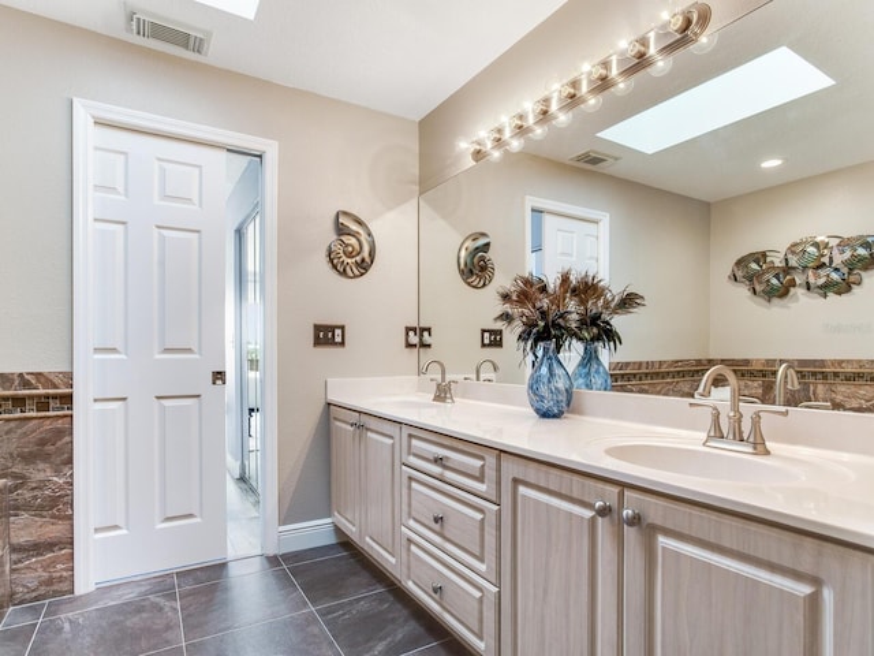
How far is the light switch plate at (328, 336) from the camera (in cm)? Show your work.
Endpoints: (312, 335), (345, 335)
Physical size ≈ 17.8 cm
Size in pixels = 345 - 312 = 33 px
Focal length ≈ 490 px
Depth = focal length · physical size / size in pixels = 490 · 17.8 / 33 = 264.3 cm
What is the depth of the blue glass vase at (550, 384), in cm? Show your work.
Endpoints: (550, 341), (550, 419)
Physical size ≈ 29.7 cm
Size in pixels = 419 - 341 = 78 px
Depth = focal length · physical size / size in pixels = 490 · 29.7 / 78 = 186.6 cm
